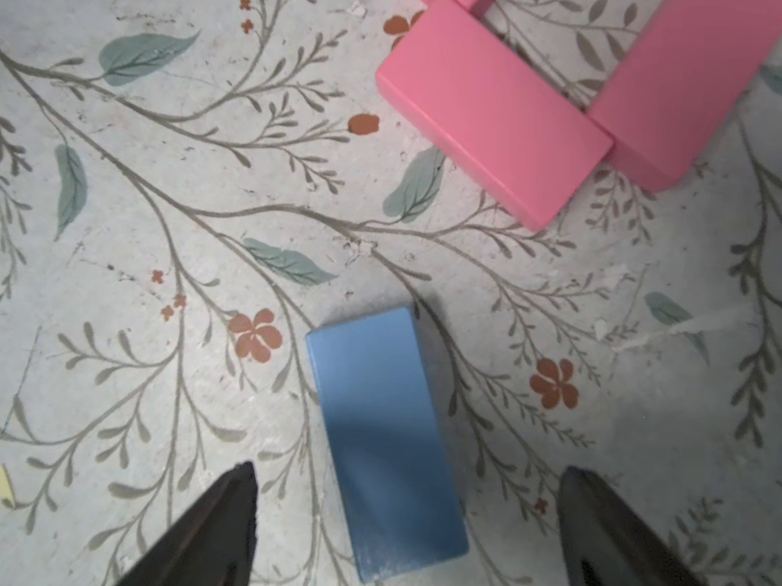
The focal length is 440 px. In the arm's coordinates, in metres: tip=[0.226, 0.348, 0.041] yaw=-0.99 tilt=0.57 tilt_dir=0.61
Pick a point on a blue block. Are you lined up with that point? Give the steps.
Blue block: pixel (388, 443)
Going straight down, the gripper lands at: (417, 468)
Error right in the image ≈ -0.008 m
Error up in the image ≈ 0.005 m
Image right, in the arm's axes = (cos(yaw), sin(yaw)) = (cos(-0.99), sin(-0.99)) = (0.549, -0.836)
Image up, in the arm's axes = (-sin(yaw), cos(yaw)) = (0.836, 0.549)
Move = error right × image right + error up × image up = -0.008 × (0.549, -0.836) + 0.005 × (0.836, 0.549) = (0.000, 0.009) m
Goal = tip + move = (0.226, 0.348) + (0.000, 0.009) = (0.226, 0.357) m
Distance to move = √(0.000² + 0.009²) = 0.009 m
Lined up (within 0.02 m)? 0.009 < 0.02, so yes
